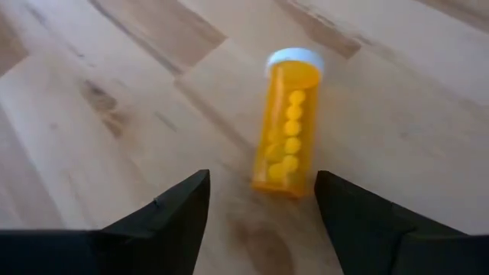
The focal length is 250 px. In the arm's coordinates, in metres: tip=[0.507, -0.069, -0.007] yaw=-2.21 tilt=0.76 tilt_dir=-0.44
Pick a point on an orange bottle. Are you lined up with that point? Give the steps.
Orange bottle: pixel (290, 121)
Going straight down, the gripper lands at: (268, 182)
Gap right in the image ≈ 0.012 m
Gap up in the image ≈ 0.024 m
Image right, in the arm's axes = (cos(yaw), sin(yaw)) = (cos(-2.21), sin(-2.21)) = (-0.597, -0.803)
Image up, in the arm's axes = (-sin(yaw), cos(yaw)) = (0.803, -0.597)
Move = gap right × image right + gap up × image up = 0.012 × (-0.597, -0.803) + 0.024 × (0.803, -0.597) = (0.012, -0.024) m
Goal = tip + move = (0.507, -0.069) + (0.012, -0.024) = (0.519, -0.093) m
Length of the move = √(0.012² + (-0.024)²) = 0.027 m
Lined up (within 0.02 m)? 0.027 ≥ 0.02, so no
